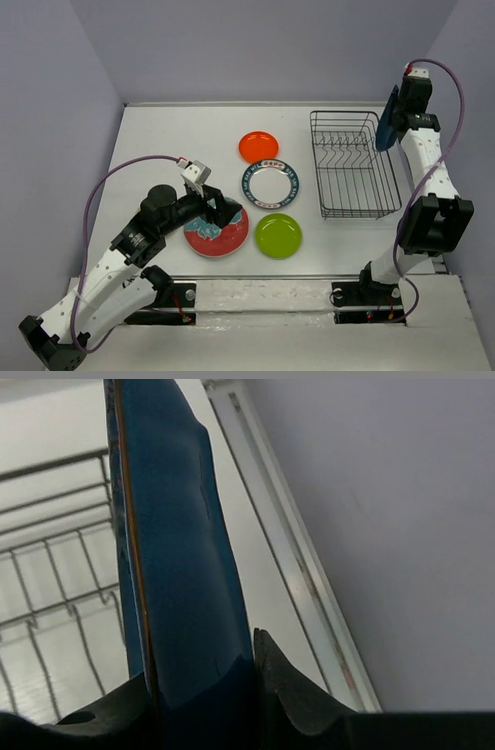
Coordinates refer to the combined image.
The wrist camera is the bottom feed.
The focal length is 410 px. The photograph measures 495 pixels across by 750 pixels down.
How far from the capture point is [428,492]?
0.293 metres

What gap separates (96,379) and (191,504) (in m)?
0.390

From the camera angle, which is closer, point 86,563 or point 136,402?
point 136,402

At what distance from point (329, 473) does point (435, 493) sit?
130 mm

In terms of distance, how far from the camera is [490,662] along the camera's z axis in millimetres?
288

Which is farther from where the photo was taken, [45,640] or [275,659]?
[45,640]

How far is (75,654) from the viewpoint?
0.365 meters

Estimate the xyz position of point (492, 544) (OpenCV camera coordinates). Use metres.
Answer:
(0.154, -0.013, 0.258)

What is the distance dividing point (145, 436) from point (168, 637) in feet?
0.167

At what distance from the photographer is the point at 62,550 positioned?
0.384 metres

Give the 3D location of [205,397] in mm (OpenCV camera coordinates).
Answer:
(-45, -181, 449)

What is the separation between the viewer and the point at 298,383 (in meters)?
0.400

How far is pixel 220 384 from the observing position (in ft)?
1.532

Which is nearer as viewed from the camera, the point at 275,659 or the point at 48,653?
the point at 275,659

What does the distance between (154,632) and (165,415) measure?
61 mm

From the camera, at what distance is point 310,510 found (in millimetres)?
453

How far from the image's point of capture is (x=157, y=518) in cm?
9.9
